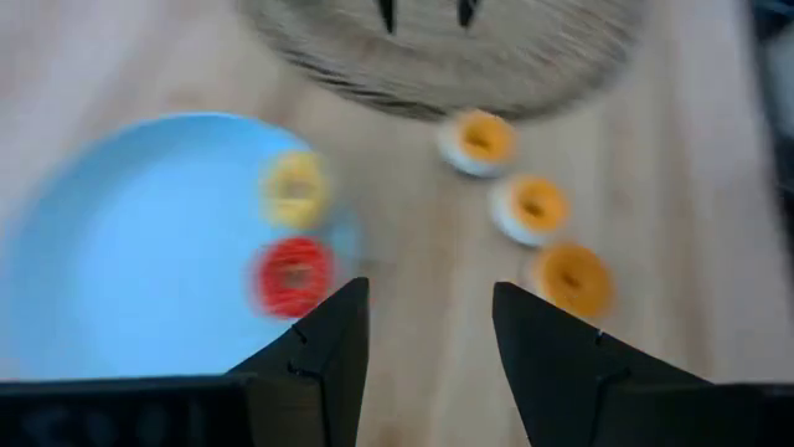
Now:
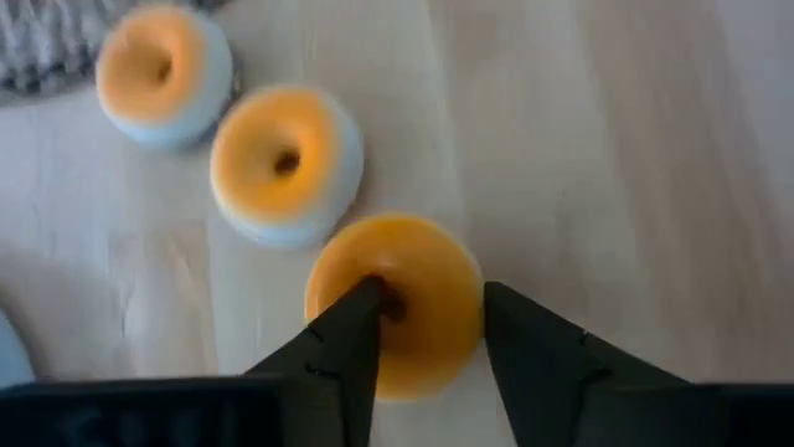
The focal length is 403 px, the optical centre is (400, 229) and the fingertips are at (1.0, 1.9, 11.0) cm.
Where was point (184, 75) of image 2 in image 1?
[497, 152]
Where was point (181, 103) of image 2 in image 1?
[492, 162]
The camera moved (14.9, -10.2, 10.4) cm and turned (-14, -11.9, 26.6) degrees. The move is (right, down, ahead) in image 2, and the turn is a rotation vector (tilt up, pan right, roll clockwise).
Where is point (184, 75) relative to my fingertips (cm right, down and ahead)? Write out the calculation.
Match in image 1: (497, 152)
Lens distortion: small
Corrected for the turn = (497, 152) rotated by (14, 11.9, -26.6) degrees = (524, -28)
Parallax in x = 524 - 184 = 340 px
Pixels from centre = 524 - 400 = 124 px
Depth = (focal length * move right - pixels from centre * move ahead) / parallax = (403 * 14.9 - 124 * 10.4) / 340 = (6004.7 - 1289.6) / 340 = 4715.1 / 340 = 13.9 cm
Right of the camera = (x - centre x) * depth / focal length = (184 - 400) * 13.9 / 403 = -7.5 cm
Down from the camera = (y - centre y) * depth / focal length = (75 - 229) * 13.9 / 403 = -5.3 cm
From the fingertips = (right, down, depth) - fingertips = (-7.5, -5.3, 13.9) - (1.0, 1.9, 11.0) = (-8.5, -7.2, 2.9) cm
Between the fingers? no
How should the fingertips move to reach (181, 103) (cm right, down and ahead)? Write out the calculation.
Match in image 1: (492, 162)
Lens distortion: small
Corrected for the turn = (492, 162) rotated by (14, 11.9, -26.6) degrees = (523, -13)
Parallax in x = 523 - 181 = 342 px
Pixels from centre = 523 - 400 = 123 px
Depth = (focal length * move right - pixels from centre * move ahead) / parallax = (403 * 14.9 - 123 * 10.4) / 342 = (6004.7 - 1279.2) / 342 = 4725.5 / 342 = 13.8 cm
Right of the camera = (x - centre x) * depth / focal length = (181 - 400) * 13.8 / 403 = -7.5 cm
Down from the camera = (y - centre y) * depth / focal length = (103 - 229) * 13.8 / 403 = -4.3 cm
From the fingertips = (right, down, depth) - fingertips = (-7.5, -4.3, 13.8) - (1.0, 1.9, 11.0) = (-8.5, -6.2, 2.8) cm
Between the fingers? no
